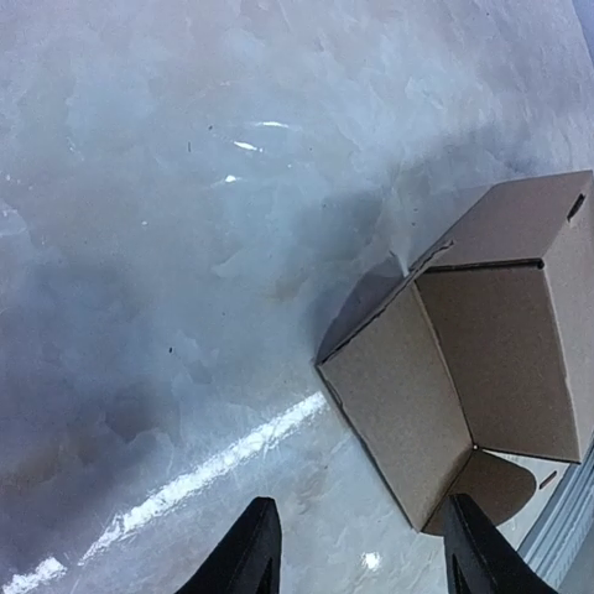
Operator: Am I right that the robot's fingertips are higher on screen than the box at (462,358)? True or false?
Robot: False
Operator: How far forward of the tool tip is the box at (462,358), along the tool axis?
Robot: About 96 millimeters
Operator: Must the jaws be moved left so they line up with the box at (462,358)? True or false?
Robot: False
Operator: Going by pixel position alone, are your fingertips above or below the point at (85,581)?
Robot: Above
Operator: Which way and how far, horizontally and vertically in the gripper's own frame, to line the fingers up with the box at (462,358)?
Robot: 47 millimeters right / 20 millimeters down
